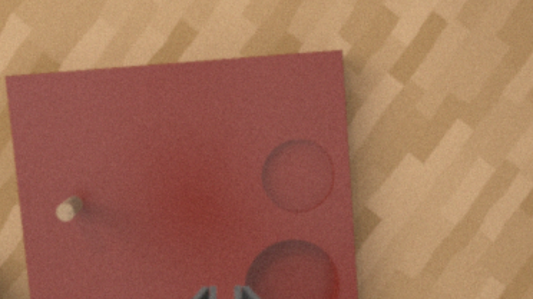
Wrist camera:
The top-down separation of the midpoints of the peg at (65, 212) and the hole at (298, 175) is 12 centimetres.
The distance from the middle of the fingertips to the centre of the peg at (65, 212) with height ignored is 7 centimetres.
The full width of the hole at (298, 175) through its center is 4 centimetres.
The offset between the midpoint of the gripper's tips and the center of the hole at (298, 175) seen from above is 5 centimetres.
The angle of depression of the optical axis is 81°.
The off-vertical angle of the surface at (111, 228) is 90°.
